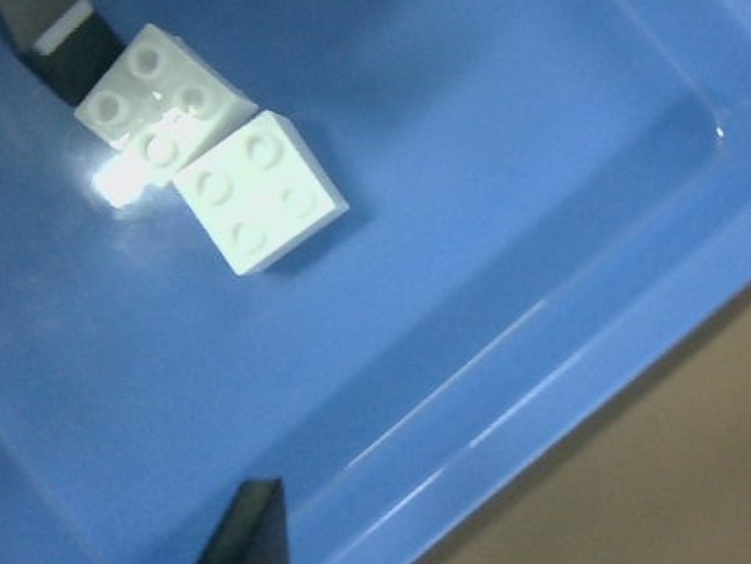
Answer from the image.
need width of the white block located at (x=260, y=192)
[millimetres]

33 millimeters

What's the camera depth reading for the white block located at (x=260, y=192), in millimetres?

209 millimeters

